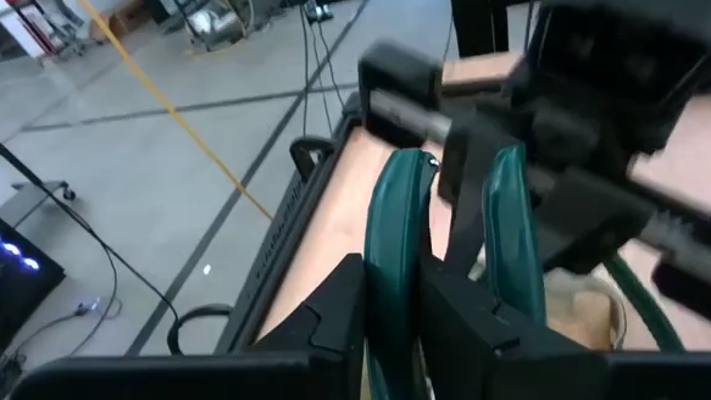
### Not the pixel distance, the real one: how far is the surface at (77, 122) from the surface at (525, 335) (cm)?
That's roughly 462.1 cm.

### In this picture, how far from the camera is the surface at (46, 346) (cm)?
Somewhere near 170.3 cm.

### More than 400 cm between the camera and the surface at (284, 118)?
nope

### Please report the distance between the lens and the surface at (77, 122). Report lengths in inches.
146.5 in from the camera.

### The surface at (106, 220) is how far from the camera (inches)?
Approximately 91.2 in.

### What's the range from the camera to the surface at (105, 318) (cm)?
The depth is 172.2 cm.

